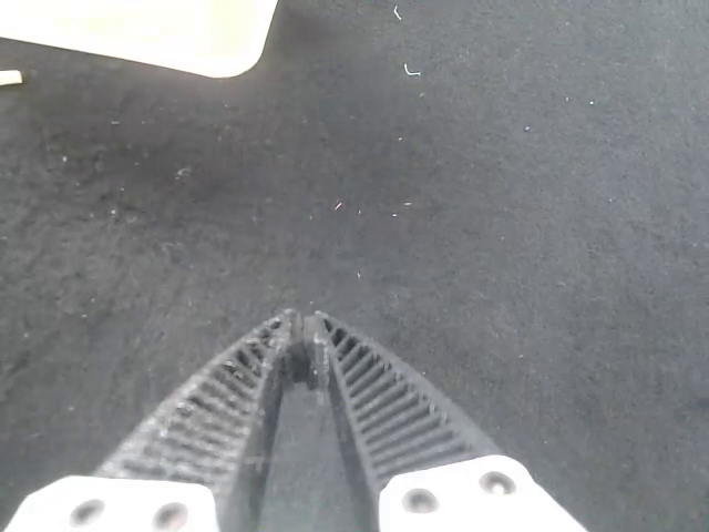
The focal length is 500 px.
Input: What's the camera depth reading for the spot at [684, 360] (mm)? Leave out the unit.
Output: 174
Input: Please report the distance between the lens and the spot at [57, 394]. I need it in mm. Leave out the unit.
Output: 157
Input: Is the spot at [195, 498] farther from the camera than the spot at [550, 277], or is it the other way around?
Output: spot at [550, 277]
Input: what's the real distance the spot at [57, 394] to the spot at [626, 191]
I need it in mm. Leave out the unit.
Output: 216
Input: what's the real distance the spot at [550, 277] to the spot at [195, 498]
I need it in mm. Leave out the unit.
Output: 147
